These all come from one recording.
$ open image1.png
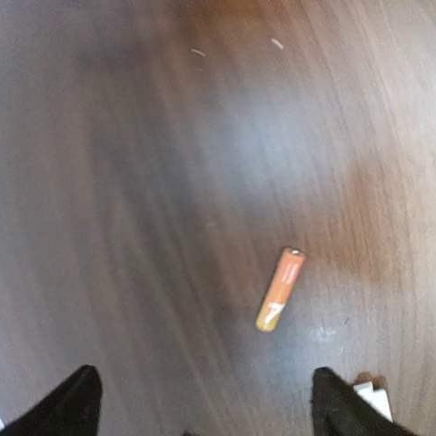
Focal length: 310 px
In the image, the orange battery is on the right.
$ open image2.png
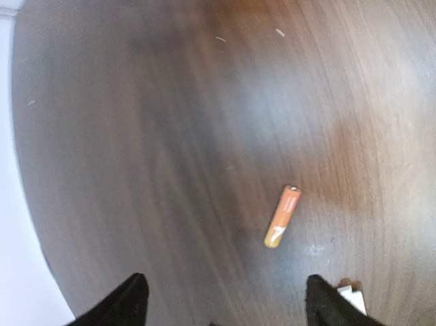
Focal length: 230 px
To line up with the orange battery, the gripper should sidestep right.
